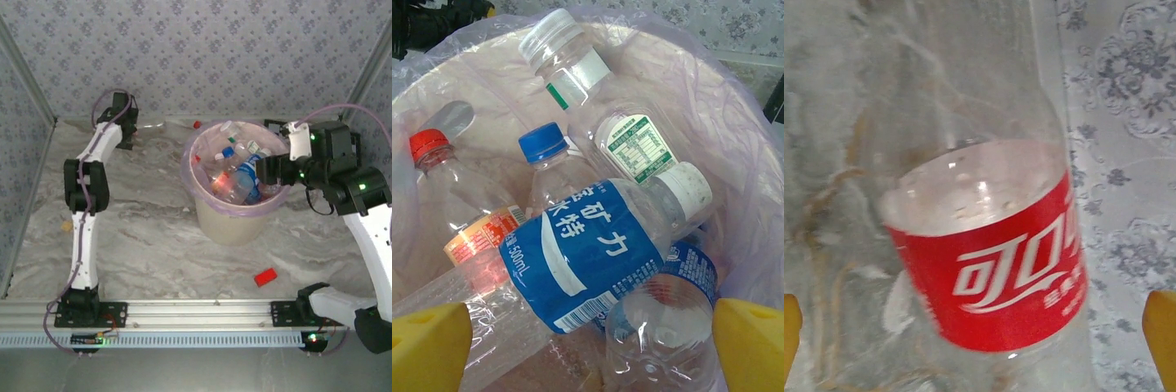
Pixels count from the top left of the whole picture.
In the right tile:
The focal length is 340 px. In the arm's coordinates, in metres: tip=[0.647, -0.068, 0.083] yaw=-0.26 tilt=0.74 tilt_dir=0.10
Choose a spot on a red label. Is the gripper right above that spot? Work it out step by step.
Red label: pixel (1003, 278)
Spot straight below the gripper: (960, 306)
Gap right in the picture ≈ 0.008 m
Gap up in the picture ≈ 0.010 m
Picture right, in the arm's axes = (cos(yaw), sin(yaw)) = (cos(-0.26), sin(-0.26)) = (0.966, -0.257)
Picture up, in the arm's axes = (-sin(yaw), cos(yaw)) = (0.257, 0.966)
Move = gap right * picture right + gap up * picture up = 0.008 * (0.966, -0.257) + 0.010 * (0.257, 0.966) = (0.010, 0.008) m
Target = tip + move = (0.647, -0.068) + (0.010, 0.008) = (0.657, -0.060) m
Length of the move = sqrt(0.010^2 + 0.008^2) = 0.013 m
Lined up (within 0.02 m)? 0.013 < 0.02, so yes
